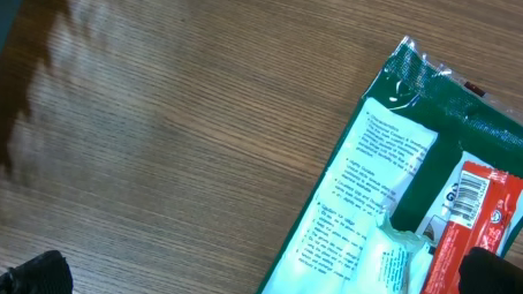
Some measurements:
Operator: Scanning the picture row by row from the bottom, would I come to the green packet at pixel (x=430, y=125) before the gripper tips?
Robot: no
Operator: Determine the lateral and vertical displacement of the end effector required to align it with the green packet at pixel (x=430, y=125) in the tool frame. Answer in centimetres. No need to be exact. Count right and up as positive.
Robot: +11, -3
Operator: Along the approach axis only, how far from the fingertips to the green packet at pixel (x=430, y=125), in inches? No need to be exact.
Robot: 6
